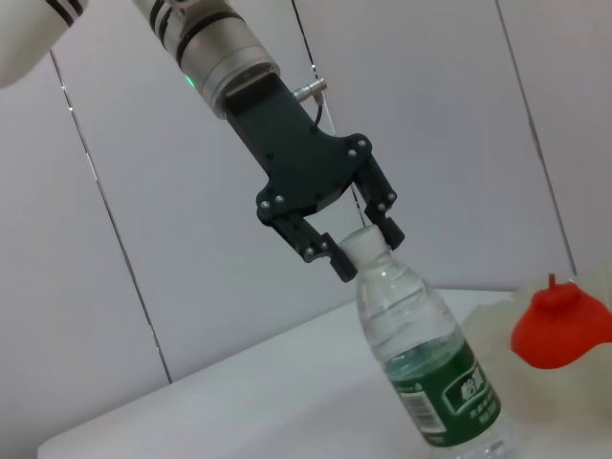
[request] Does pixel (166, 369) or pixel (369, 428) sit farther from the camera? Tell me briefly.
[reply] Of pixel (166, 369) and pixel (369, 428), the one sitting further away is pixel (166, 369).
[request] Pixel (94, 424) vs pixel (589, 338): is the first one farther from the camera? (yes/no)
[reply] yes
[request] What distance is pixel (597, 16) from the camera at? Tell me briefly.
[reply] Along the camera's viewing axis, pixel (597, 16) is 56.6 cm out.
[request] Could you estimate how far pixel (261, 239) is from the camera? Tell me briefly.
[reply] The distance from the camera to pixel (261, 239) is 94.0 cm.
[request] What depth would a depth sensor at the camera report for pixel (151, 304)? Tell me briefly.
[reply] Pixel (151, 304) has a depth from the camera of 86.9 cm.
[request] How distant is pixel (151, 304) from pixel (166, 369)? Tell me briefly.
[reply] In the real scene, pixel (166, 369) and pixel (151, 304) are separated by 10.1 cm, point to point.
